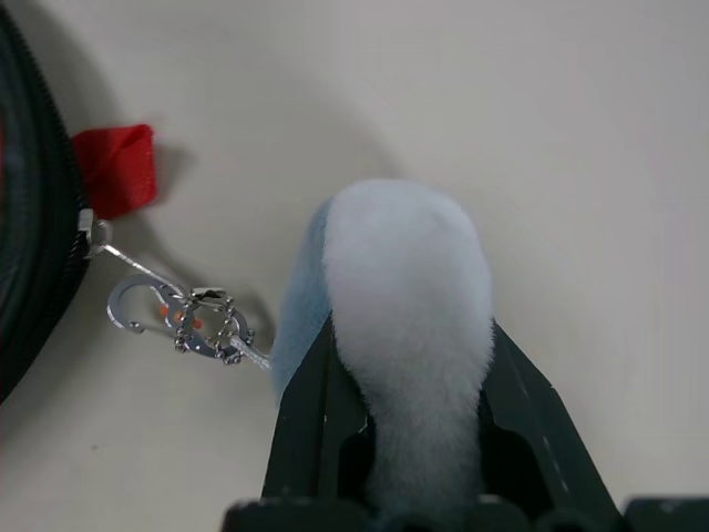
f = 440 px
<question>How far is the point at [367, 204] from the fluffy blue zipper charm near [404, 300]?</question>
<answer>about 0.8 inches</answer>
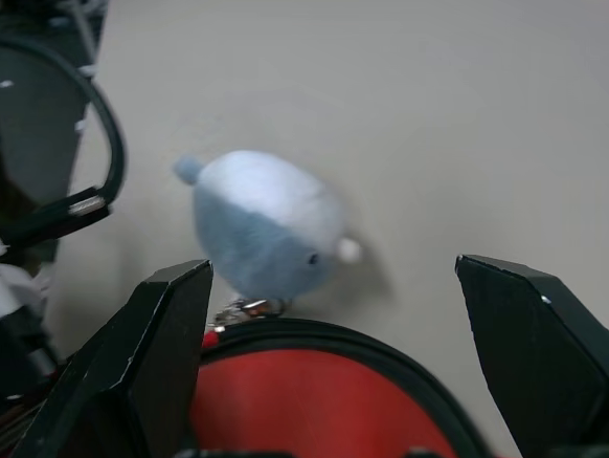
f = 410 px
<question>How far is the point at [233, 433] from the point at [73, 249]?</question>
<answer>about 6.0 inches</answer>
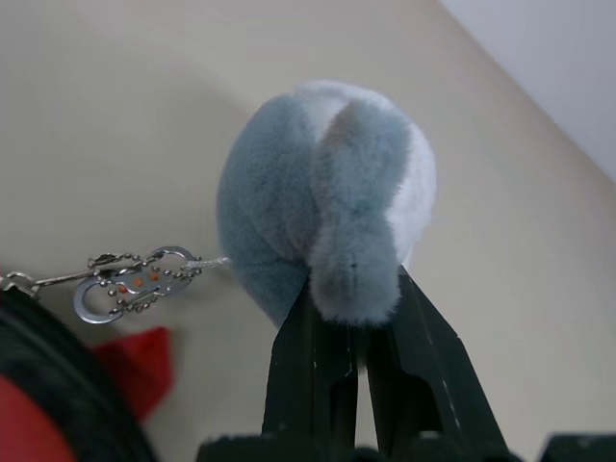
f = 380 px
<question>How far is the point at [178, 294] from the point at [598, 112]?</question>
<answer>about 23.8 inches</answer>
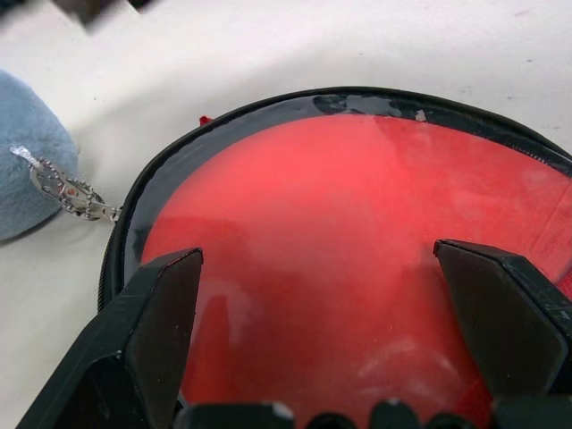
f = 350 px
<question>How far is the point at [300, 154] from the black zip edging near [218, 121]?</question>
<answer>about 1.6 inches</answer>
